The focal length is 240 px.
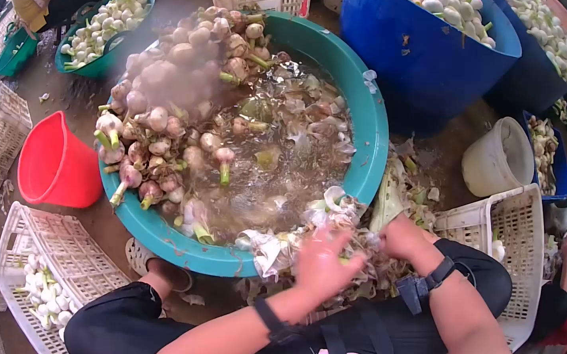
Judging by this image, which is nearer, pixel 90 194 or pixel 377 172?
pixel 377 172

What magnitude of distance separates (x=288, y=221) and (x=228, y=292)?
0.288 metres

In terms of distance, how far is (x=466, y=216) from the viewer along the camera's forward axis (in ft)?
1.707

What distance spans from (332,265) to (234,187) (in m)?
0.327

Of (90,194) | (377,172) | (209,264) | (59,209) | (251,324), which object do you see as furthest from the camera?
(59,209)

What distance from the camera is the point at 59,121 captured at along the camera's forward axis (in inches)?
18.33

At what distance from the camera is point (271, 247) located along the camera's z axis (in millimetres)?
460

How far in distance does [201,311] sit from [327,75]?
31.98 inches

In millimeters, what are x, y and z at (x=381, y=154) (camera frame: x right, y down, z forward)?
(231, -48, 542)

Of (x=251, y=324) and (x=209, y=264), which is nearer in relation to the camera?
(x=251, y=324)

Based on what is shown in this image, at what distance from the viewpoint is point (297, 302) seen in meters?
0.304

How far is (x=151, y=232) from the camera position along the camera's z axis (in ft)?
1.532

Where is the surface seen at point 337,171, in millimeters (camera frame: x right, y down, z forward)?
(144, -15, 636)

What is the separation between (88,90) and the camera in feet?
2.613

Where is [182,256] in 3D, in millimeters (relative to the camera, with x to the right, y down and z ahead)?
(-204, 170, 458)

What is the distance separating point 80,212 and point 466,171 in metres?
1.452

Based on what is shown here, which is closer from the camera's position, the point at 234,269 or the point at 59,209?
the point at 234,269

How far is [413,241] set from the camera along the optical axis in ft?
1.249

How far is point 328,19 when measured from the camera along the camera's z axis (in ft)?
3.039

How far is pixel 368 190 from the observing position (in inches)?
20.31

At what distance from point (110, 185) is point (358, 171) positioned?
0.603m

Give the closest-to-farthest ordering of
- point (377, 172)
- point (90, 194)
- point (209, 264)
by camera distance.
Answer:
point (209, 264) → point (377, 172) → point (90, 194)

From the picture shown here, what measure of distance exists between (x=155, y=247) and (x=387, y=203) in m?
0.570
